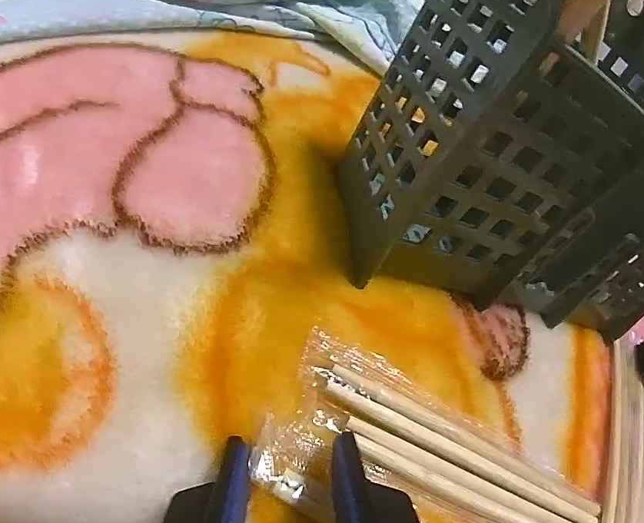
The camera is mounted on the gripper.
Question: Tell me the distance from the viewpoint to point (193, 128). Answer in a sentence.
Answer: From the lens, point (193, 128) is about 18.2 cm away.

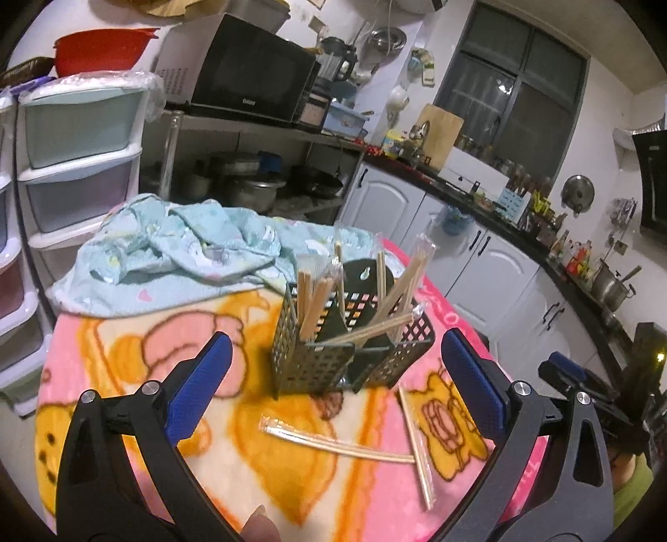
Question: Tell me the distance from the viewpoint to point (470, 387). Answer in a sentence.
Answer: From the lens, point (470, 387) is about 8.0 cm away.

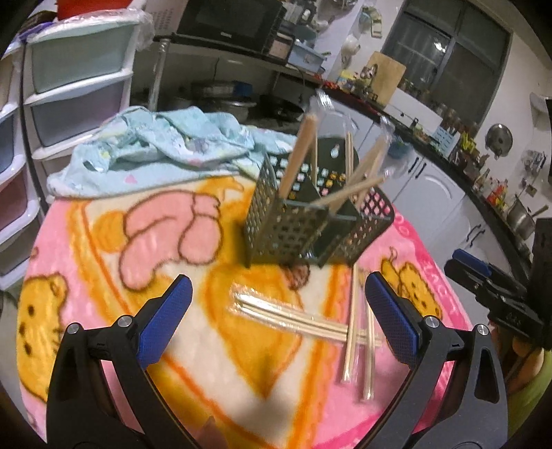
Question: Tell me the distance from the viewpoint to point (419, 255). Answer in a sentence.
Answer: From the lens, point (419, 255) is about 41.9 cm away.

